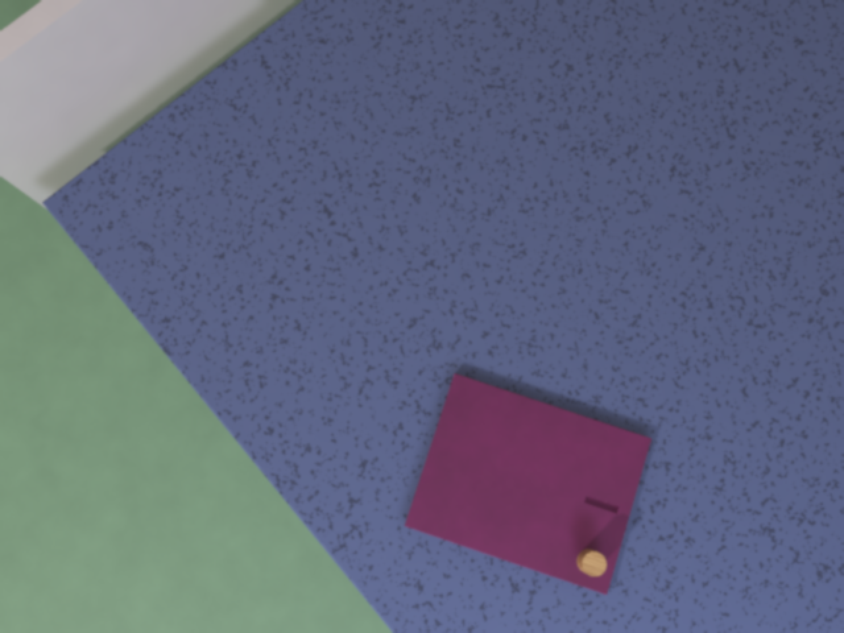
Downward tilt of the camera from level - 80°
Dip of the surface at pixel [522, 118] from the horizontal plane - 0°
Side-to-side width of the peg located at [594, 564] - 0.02 metres
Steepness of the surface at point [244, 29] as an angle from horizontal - 90°
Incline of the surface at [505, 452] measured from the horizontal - 0°
